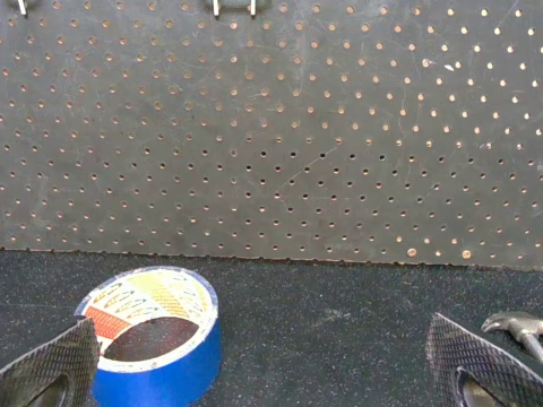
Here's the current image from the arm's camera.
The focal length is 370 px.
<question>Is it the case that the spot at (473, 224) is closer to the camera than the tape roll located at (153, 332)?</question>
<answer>No</answer>
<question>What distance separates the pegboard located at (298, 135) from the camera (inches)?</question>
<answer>Depth: 12.6 in.</answer>
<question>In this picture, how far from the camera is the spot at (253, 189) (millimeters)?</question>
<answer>Approximately 337 mm.</answer>
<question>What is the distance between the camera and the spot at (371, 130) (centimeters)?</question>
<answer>Its depth is about 31.8 cm.</answer>
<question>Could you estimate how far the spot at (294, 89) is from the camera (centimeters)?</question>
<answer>The camera is 30.8 cm from the spot at (294, 89).</answer>
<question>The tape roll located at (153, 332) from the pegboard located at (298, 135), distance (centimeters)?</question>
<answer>Somewhere around 19.9 cm.</answer>
